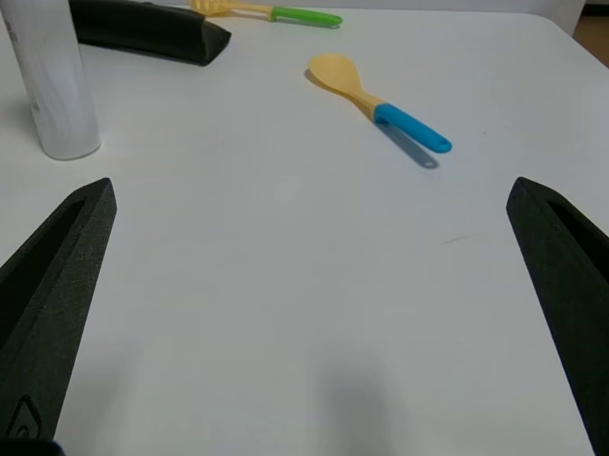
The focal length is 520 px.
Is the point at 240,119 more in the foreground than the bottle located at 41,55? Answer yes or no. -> No.
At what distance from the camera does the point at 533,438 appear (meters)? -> Around 0.221 meters.
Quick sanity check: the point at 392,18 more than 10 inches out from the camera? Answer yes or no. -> Yes.
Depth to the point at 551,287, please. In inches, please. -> Around 4.5 inches.
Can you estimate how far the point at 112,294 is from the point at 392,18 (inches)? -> Around 19.5 inches.
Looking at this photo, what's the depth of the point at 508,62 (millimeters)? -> Around 526 millimeters.
